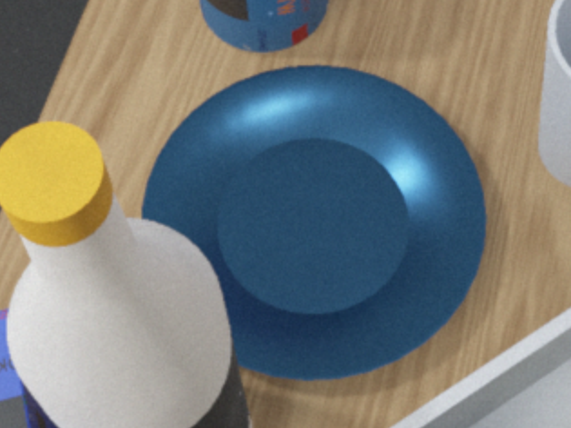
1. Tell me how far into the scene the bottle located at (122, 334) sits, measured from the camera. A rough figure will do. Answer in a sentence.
The bottle located at (122, 334) is at a depth of 15 in.
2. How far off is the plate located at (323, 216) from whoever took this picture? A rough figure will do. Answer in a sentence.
The distance from the camera to the plate located at (323, 216) is 25 in.
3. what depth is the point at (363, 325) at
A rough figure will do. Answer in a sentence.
The range from the camera to the point at (363, 325) is 24 in.
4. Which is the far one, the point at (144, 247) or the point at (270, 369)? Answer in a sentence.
Comparing the point at (144, 247) with the point at (270, 369), the object at greater depth is the point at (270, 369).
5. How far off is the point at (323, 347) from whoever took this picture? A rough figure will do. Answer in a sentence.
The depth at the point at (323, 347) is 24 in.
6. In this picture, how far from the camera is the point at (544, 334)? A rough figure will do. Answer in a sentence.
From where the picture was taken, the point at (544, 334) is about 21 in away.
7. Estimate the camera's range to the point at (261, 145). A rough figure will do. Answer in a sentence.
The distance between the lens and the point at (261, 145) is 26 in.
